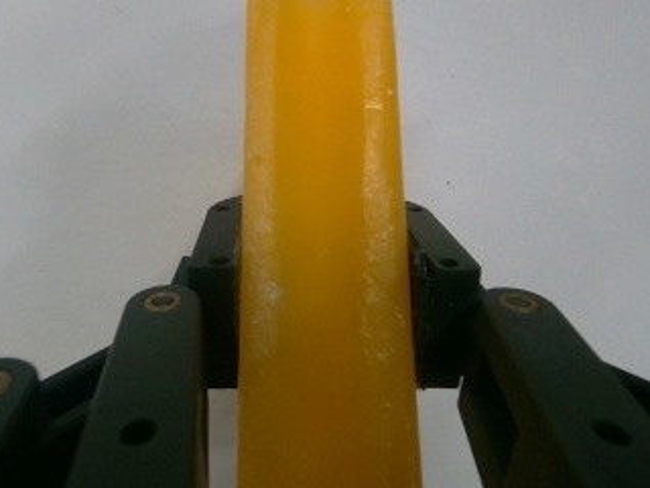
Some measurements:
Input: In this picture, how far from the camera is point (137, 118)?
Output: 6.0 inches
Input: How much depth separates point (120, 344) from point (529, 116)?
Output: 4.8 inches
Input: If I'm looking through this camera, how far away is point (427, 448)?
Output: 6.1 inches
